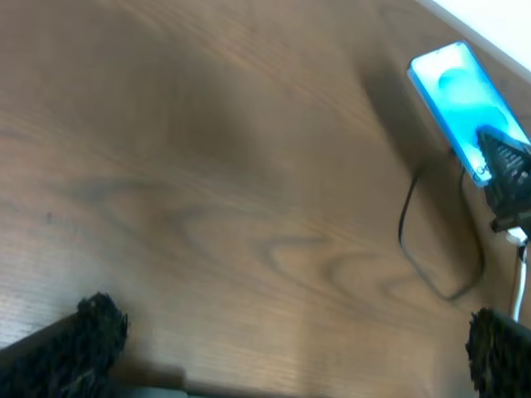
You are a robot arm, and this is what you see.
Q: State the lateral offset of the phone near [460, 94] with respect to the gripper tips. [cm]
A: Roughly 17.6 cm to the right.
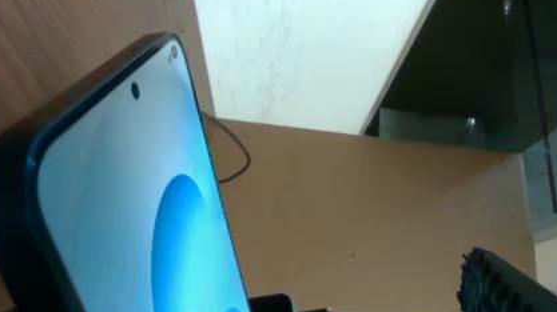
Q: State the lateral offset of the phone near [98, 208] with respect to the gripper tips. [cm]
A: Roughly 3.1 cm to the left.
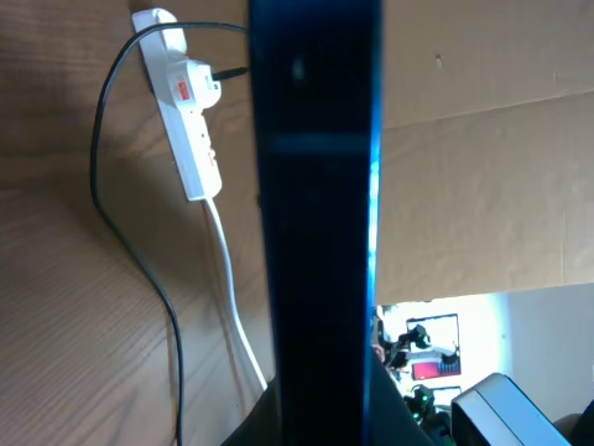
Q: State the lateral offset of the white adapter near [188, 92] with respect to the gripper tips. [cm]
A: Roughly 15.5 cm to the left.
